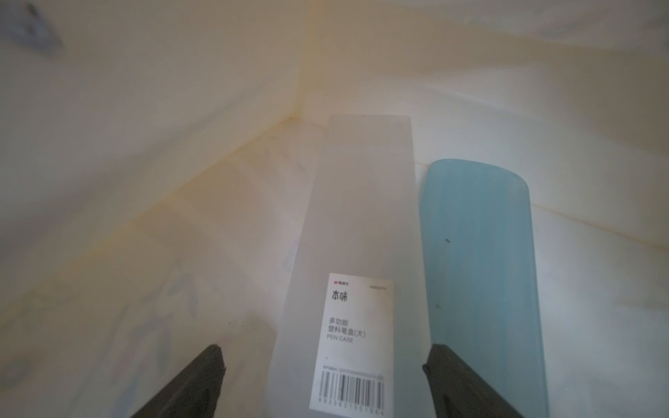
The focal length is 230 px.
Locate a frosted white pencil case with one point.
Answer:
(358,216)

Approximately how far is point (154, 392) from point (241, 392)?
0.045m

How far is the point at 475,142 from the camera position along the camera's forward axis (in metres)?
0.204

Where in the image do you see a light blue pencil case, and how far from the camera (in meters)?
[478, 253], 0.159 meters

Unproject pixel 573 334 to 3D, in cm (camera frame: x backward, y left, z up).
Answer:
(-15.7, -16.6, -7.2)

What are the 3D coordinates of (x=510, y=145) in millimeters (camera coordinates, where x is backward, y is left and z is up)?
(-196, -154, 57)

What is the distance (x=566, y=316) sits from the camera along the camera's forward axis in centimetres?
16.3

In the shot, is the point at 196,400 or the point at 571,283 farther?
the point at 571,283

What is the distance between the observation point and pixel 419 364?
10.3 cm

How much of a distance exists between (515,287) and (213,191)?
23.1 centimetres

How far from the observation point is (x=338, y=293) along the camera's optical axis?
0.390ft

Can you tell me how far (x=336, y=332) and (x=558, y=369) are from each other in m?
0.148

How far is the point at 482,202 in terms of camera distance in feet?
0.598

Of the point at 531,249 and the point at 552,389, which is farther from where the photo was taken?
the point at 531,249

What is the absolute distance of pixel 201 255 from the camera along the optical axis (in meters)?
0.170

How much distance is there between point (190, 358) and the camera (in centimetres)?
13.4

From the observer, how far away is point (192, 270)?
0.164 metres

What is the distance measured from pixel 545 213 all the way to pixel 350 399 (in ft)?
0.770

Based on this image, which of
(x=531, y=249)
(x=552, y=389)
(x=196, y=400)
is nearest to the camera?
(x=196, y=400)
